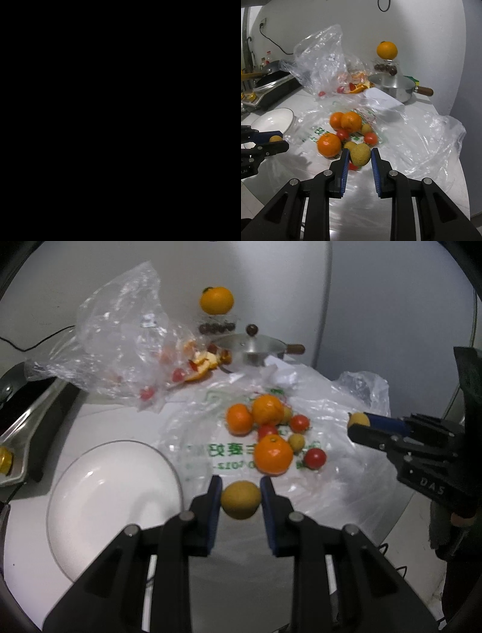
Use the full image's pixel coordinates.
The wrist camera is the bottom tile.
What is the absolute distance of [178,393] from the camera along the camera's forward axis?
0.333m

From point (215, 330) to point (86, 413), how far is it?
1.339ft

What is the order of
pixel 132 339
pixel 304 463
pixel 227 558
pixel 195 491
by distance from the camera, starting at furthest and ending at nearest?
pixel 132 339 → pixel 304 463 → pixel 195 491 → pixel 227 558

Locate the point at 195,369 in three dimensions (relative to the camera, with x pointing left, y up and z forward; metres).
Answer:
(0.091, 0.136, 0.355)

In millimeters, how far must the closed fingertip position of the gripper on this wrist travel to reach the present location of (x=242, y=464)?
89

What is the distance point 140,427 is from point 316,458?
0.842 feet

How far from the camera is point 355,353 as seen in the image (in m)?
0.443

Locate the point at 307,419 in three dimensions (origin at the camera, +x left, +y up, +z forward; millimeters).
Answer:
(-100, 24, 257)

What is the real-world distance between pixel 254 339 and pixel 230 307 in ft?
0.552

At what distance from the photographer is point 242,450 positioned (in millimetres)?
235

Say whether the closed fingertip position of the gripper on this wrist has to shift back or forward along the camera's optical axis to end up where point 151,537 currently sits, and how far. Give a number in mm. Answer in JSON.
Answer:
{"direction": "back", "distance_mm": 65}

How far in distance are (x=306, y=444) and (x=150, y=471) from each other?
0.199 metres

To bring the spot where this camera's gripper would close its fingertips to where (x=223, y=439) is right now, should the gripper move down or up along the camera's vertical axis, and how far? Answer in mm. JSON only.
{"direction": "up", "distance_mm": 30}

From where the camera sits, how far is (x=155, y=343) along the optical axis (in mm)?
284

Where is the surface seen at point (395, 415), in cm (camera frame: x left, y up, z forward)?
(-44.6, 5.6, 38.6)

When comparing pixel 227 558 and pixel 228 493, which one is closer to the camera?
pixel 228 493

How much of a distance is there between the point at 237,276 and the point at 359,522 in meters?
0.721

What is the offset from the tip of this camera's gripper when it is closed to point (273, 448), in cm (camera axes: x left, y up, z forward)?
(-3.6, 2.2, 6.1)

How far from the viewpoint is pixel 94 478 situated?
0.173m

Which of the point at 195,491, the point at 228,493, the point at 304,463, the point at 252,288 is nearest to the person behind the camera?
the point at 228,493

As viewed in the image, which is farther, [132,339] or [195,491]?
[132,339]

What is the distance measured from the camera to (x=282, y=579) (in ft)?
0.399

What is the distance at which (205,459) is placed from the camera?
221 millimetres

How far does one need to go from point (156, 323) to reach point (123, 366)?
0.102 m

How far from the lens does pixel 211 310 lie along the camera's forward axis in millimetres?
419

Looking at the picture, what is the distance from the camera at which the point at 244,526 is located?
16.1cm
